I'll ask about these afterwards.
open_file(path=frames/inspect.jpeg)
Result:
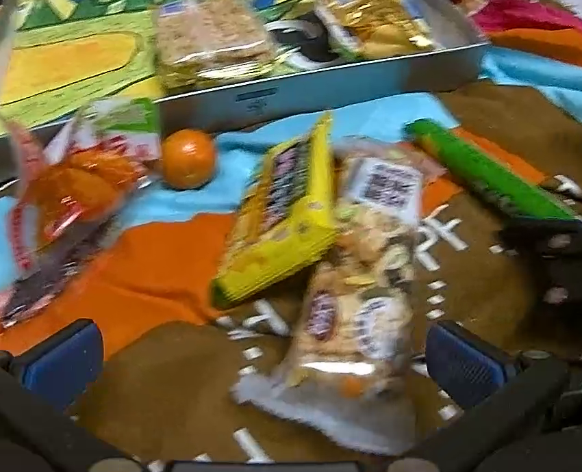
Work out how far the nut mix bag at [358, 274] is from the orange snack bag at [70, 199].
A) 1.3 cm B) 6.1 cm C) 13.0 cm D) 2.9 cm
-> C) 13.0 cm
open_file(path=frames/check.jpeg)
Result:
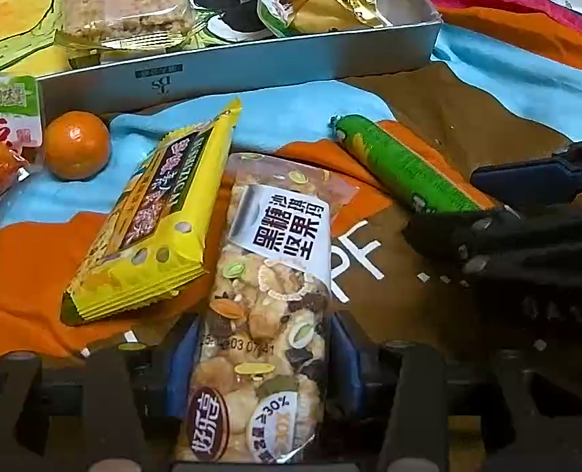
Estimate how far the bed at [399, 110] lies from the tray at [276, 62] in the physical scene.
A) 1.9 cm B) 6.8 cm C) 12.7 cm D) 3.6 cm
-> B) 6.8 cm
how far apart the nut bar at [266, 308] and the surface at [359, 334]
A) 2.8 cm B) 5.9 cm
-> A) 2.8 cm
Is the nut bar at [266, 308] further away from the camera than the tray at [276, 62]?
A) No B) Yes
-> A) No
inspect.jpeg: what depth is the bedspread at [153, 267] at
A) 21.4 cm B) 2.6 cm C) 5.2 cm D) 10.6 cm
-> A) 21.4 cm
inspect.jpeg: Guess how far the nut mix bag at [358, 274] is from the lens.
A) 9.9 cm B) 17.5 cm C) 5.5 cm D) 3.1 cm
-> B) 17.5 cm
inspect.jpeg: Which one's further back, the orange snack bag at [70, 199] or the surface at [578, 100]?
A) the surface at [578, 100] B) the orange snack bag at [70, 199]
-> A) the surface at [578, 100]
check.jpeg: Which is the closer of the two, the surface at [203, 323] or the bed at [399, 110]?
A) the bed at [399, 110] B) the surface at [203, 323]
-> B) the surface at [203, 323]
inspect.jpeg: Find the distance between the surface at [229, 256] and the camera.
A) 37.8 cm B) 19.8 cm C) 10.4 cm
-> B) 19.8 cm
